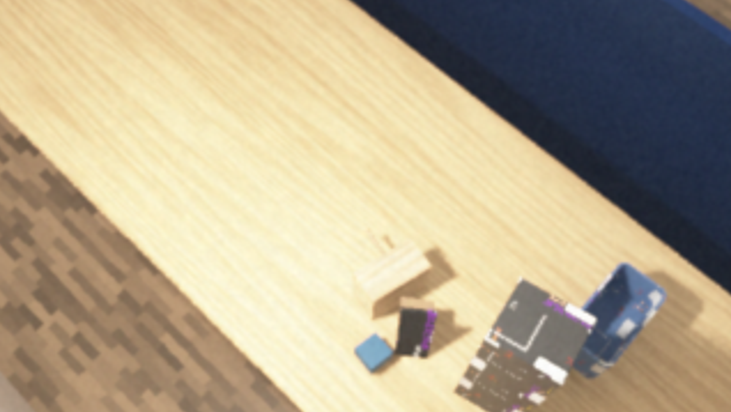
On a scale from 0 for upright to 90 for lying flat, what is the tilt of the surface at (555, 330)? about 90 deg
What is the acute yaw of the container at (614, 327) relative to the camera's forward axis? about 40 deg
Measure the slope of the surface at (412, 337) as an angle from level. about 72 deg
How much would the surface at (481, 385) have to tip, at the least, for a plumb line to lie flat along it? about 0 deg
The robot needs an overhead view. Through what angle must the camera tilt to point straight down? about 25 deg
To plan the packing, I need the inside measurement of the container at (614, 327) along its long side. about 12cm
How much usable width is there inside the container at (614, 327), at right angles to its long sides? about 6cm
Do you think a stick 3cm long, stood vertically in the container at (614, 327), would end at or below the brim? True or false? true
